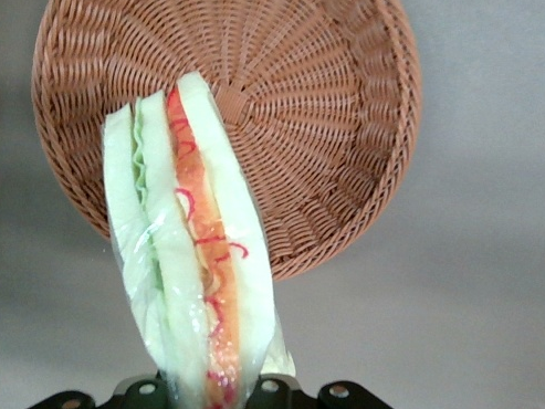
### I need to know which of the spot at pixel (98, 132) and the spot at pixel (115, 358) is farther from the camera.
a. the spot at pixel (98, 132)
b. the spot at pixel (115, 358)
b

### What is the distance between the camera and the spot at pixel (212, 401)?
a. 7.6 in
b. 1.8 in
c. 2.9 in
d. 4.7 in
d

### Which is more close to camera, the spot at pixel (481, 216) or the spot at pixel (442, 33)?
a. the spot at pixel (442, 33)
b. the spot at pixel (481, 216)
a

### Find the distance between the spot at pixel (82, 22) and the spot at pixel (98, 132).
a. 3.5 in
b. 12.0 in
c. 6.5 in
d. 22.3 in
a

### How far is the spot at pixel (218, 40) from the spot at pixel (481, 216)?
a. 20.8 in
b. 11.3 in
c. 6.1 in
b

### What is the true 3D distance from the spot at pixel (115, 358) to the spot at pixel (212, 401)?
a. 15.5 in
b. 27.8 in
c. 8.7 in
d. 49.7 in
a

